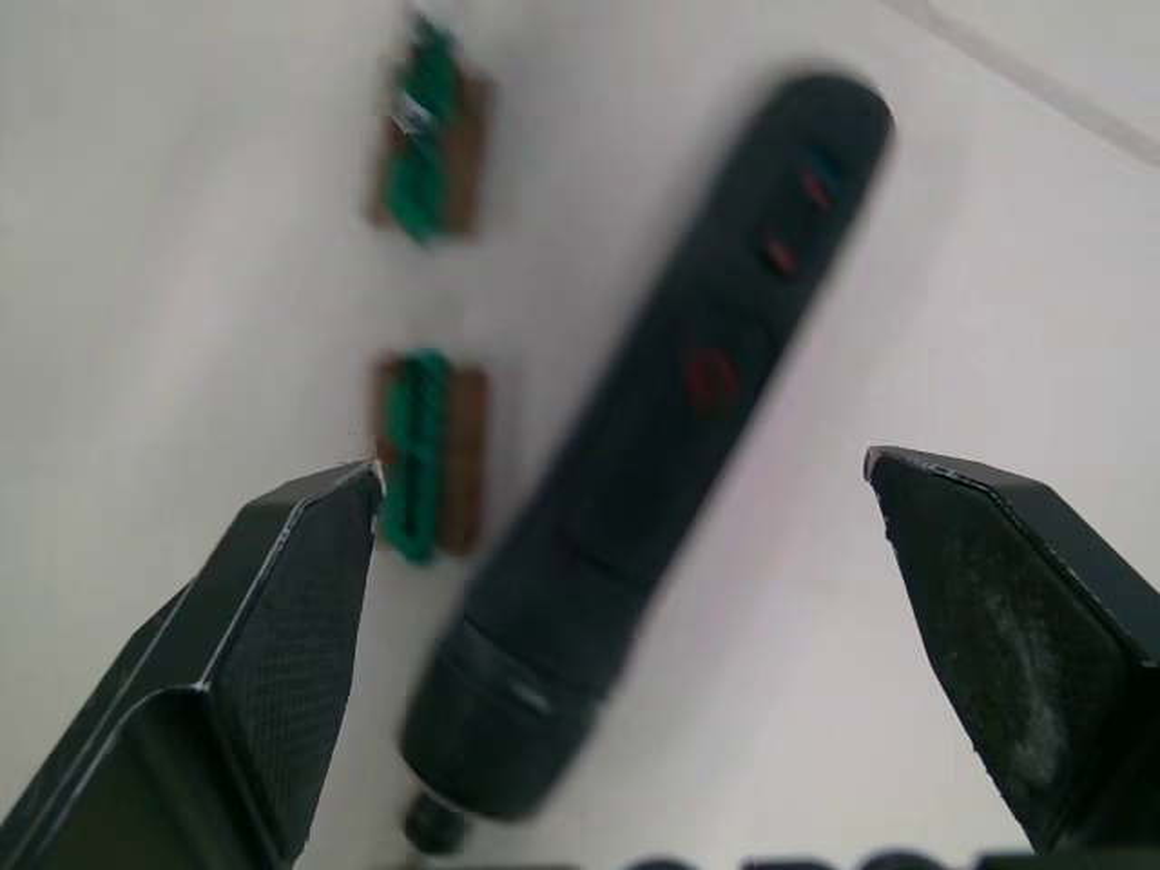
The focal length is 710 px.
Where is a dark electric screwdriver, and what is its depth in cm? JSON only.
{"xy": [526, 666], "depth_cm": 14.2}
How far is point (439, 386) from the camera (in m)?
0.166
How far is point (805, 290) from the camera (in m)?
0.163
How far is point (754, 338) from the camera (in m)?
0.158
